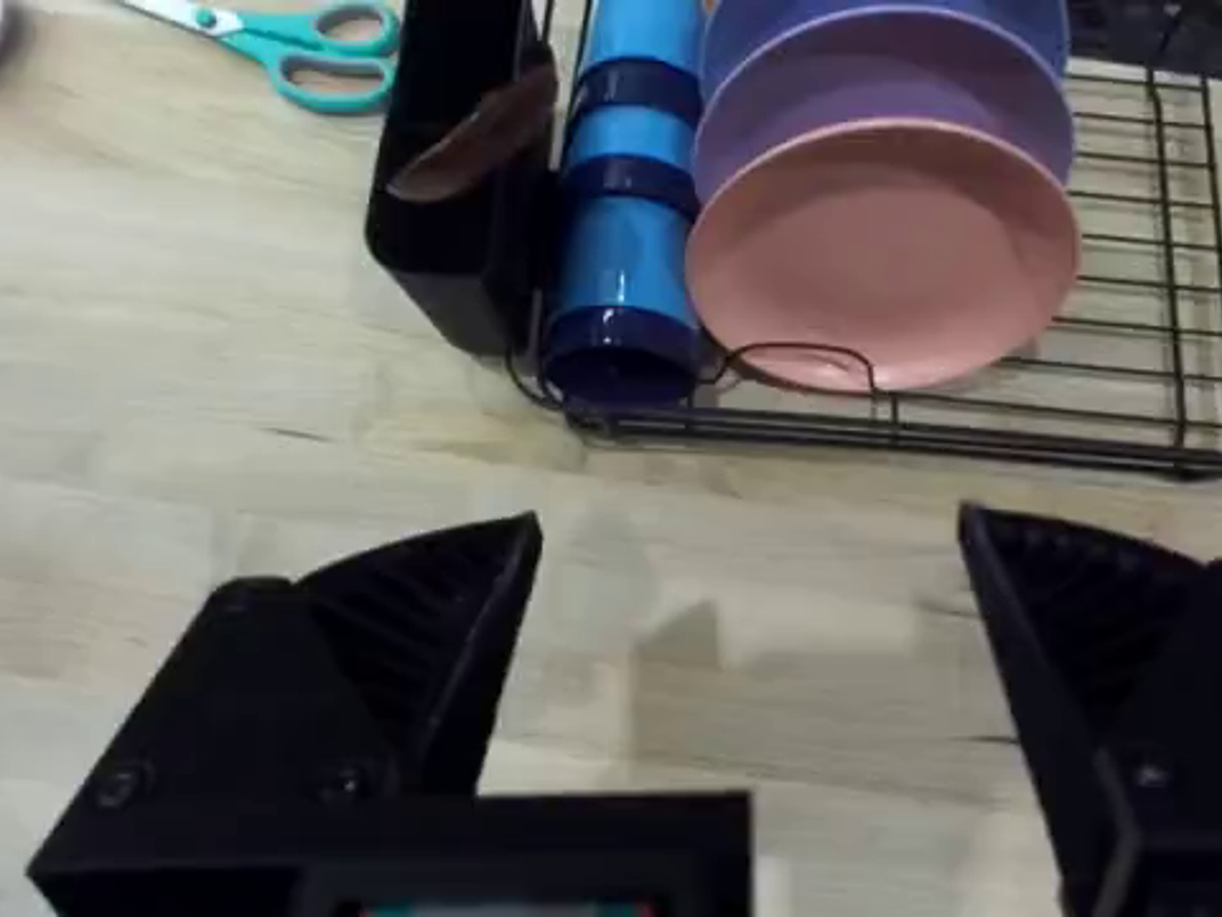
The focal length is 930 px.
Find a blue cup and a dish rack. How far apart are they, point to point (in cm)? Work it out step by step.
Blue cup: at (632, 284), depth ~ 42.6 cm
Dish rack: at (1151, 385), depth ~ 53.7 cm
Difference across the image ~ 29.0 cm
Depth difference = 53.7 - 42.6 = 11.1 cm
Distance = sqrt(difference across the image**2 + depth difference**2) = sqrt(29.0**2 + 11.1**2) = 31.1 cm
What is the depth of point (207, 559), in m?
0.468
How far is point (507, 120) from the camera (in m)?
0.284
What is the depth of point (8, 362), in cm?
48.9
